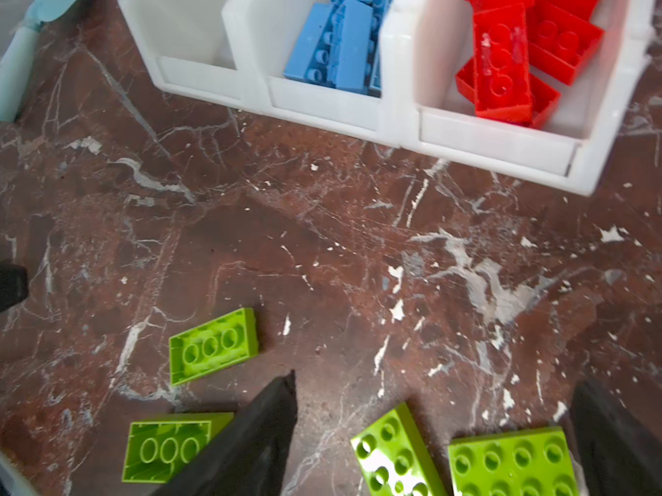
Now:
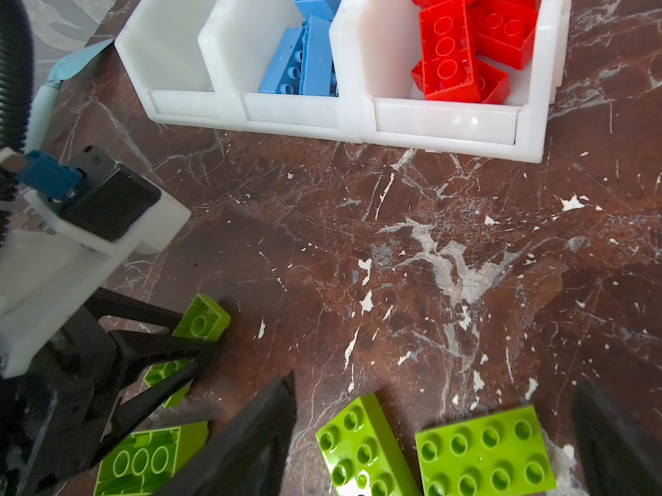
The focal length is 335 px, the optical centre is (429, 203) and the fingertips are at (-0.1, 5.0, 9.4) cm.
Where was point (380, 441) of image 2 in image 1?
[415, 452]
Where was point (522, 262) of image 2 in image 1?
[558, 289]
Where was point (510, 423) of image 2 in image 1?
[541, 445]
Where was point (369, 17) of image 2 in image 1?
[424, 20]
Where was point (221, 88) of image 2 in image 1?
[245, 69]
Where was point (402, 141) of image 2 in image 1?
[444, 153]
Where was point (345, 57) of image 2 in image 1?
[394, 61]
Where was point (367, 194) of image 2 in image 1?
[398, 198]
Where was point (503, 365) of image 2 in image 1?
[533, 387]
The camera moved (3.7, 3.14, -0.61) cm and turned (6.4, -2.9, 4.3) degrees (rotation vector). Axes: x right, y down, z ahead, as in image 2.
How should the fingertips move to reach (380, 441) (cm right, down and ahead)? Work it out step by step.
In image 1: (415, 452)
Lens distortion: small
With the camera's turn undone = (415, 452) rotated by (-6.4, 2.9, -4.3) degrees = (453, 516)
Parallax in y = 516 − 441 = 75 px
Pixels from centre = 516 − 203 = 313 px
Depth = (focal length × move down − pixels from centre × move ahead) / parallax = (335 × 3.14 − 313 × (-0.61)) / 75 = (1051.9 − (-190.93)) / 75 = 1242.83 / 75 = 16.6 cm
Right of the camera ≈ -2.4 cm
Down from the camera ≈ 11.1 cm
Offset = (right, down, depth) − fingertips = (-2.4, 11.1, 16.6) − (-0.1, 5.0, 9.4) = (-2.3, 6.1, 7.2) cm
Between the fingers? no
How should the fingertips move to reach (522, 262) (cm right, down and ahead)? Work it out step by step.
In image 1: (558, 289)
Lens distortion: small
With the camera's turn undone = (558, 289) rotated by (-6.4, 2.9, -4.3) degrees = (591, 321)
Parallax in x = 591 − 522 = 69 px
Pixels from centre = 591 − 429 = 162 px
Depth = (focal length × move right − pixels from centre × move ahead) / parallax = (335 × 3.7 − 162 × (-0.61)) / 69 = (1239.5 − (-98.82)) / 69 = 1338.32 / 69 = 19.4 cm
Right of the camera ≈ 5.5 cm
Down from the camera ≈ 3.2 cm
Offset = (right, down, depth) − fingertips = (5.5, 3.2, 19.4) − (-0.1, 5.0, 9.4) = (5.6, -1.8, 10.0) cm
Between the fingers? no
